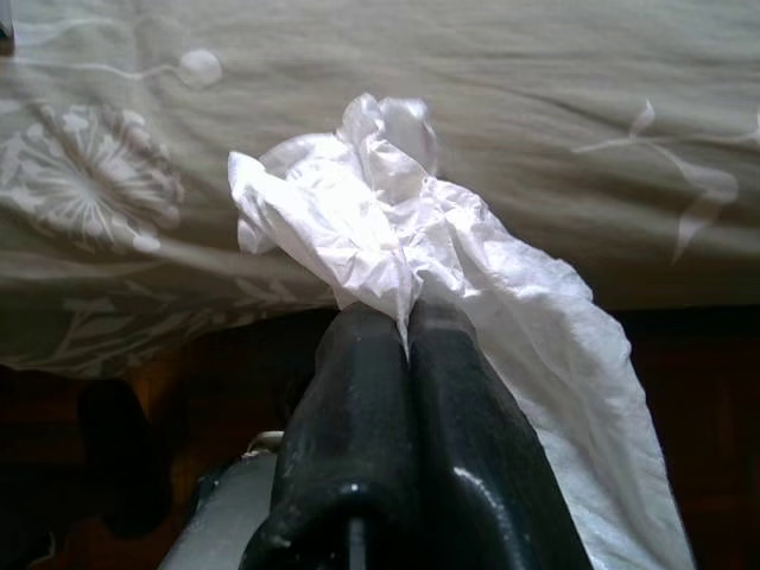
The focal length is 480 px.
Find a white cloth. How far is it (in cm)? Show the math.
Location: (352, 201)
Edge pixels: (292, 139), (667, 477)
Size in the image = √((667 − 292)² + (477 − 139)²) = 505 px
Actual size ≈ 11.1 cm
Depth = focal length × actual size / size in the image = 480 × 11.1 / 505 = 10.6 cm
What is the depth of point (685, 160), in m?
0.262
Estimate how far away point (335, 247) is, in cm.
9.5
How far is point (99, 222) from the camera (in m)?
0.255
